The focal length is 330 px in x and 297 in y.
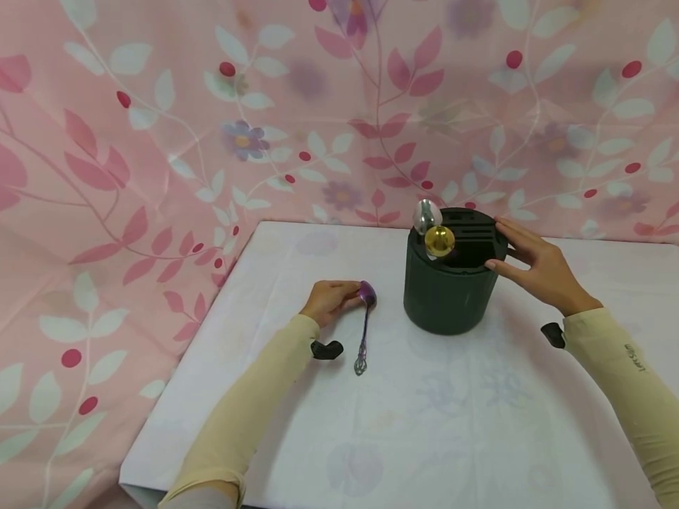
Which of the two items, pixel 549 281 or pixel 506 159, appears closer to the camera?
pixel 549 281

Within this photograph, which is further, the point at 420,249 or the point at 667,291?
the point at 667,291

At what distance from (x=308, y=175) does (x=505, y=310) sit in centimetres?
50.6

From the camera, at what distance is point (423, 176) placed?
65.0 cm

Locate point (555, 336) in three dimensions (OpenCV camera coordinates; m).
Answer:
(0.306, 0.129, 0.432)

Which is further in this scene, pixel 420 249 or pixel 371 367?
pixel 371 367

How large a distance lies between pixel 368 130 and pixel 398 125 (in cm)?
5.6

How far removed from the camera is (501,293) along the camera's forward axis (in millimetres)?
620

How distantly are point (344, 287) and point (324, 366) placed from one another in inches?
6.25

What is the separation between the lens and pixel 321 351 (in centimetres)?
53.0

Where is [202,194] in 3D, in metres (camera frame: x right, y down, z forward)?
(-0.246, -0.120, 0.641)

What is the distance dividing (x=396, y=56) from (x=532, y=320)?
543mm

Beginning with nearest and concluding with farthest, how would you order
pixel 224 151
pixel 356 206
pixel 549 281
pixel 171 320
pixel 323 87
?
1. pixel 549 281
2. pixel 323 87
3. pixel 171 320
4. pixel 224 151
5. pixel 356 206

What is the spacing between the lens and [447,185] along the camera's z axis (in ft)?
2.137

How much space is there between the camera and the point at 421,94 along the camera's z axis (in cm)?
51.7

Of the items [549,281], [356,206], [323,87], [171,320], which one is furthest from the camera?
[356,206]

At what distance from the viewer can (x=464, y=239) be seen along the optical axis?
1.538 ft

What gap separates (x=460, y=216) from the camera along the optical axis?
512mm

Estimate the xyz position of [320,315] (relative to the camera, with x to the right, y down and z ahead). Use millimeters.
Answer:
(-30, 113, 564)

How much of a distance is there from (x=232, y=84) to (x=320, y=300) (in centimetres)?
43.4

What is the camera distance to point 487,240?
463mm

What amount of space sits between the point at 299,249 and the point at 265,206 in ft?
0.483

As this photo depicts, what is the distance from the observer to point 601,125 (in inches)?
18.99
